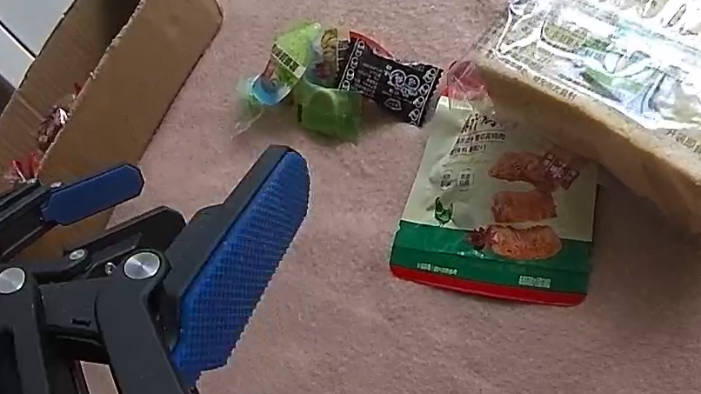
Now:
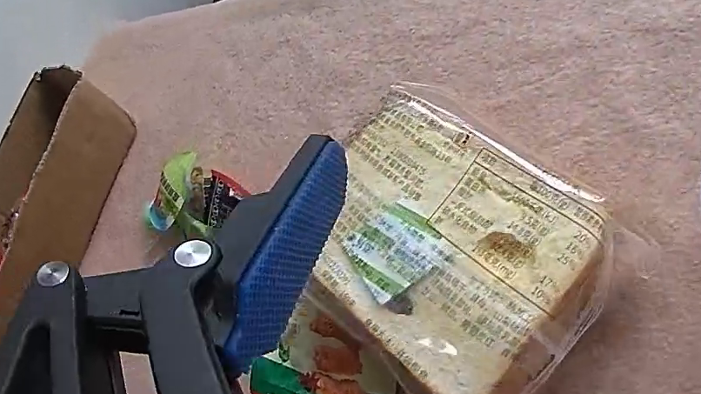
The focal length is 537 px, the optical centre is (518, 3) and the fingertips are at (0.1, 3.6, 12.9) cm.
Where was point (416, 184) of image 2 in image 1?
[641, 1]
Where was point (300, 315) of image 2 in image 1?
[477, 162]
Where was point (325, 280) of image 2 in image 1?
[551, 90]
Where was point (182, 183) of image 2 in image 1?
[306, 51]
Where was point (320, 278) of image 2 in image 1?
[544, 90]
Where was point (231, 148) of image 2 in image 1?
[359, 23]
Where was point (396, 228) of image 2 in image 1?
[624, 36]
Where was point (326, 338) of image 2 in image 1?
[512, 183]
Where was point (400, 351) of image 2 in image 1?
[653, 143]
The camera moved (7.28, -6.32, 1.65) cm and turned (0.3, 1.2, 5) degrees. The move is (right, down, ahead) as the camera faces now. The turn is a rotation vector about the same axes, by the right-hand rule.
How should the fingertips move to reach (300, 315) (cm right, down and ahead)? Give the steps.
In image 1: (477, 162)
Lens distortion: too large to triangulate
Depth by eye ≈ 17.6 cm
Right of the camera ≈ -8.8 cm
Down from the camera ≈ 12.6 cm
Offset = (right, down, depth) − fingertips = (-8.8, 12.6, 17.6) − (0.1, 3.6, 12.9) = (-8.9, 9.0, 4.7) cm
Is that point where the fingertips would close? no
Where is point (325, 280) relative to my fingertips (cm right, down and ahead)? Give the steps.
In image 1: (551, 90)
Lens distortion: too large to triangulate
Depth by eye ≈ 15.2 cm
Right of the camera ≈ -6.4 cm
Down from the camera ≈ 9.2 cm
Offset = (right, down, depth) − fingertips = (-6.4, 9.2, 15.2) − (0.1, 3.6, 12.9) = (-6.5, 5.6, 2.3) cm
Is that point where the fingertips would close? no
